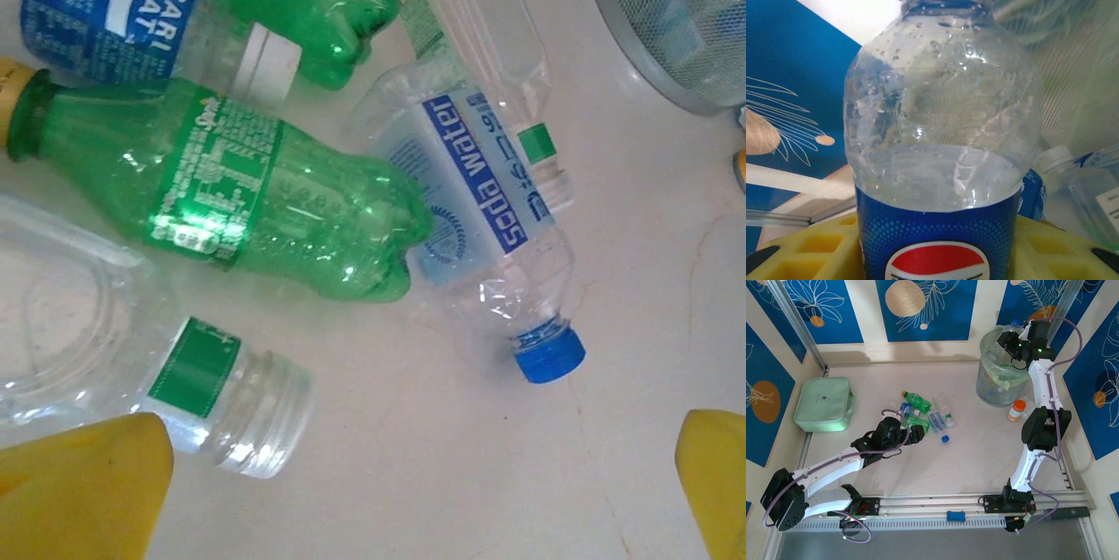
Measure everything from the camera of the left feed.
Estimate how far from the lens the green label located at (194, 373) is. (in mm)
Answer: Roughly 153 millimeters.
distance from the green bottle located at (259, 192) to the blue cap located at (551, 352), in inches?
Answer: I'd say 5.9 inches.
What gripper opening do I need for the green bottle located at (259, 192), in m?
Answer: The green bottle located at (259, 192): about 0.056 meters.
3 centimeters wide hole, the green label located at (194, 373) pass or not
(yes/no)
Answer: yes
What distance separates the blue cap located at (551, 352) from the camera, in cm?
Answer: That's 23.7 centimeters.
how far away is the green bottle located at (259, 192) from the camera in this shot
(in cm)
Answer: Close to 16.9 centimeters.
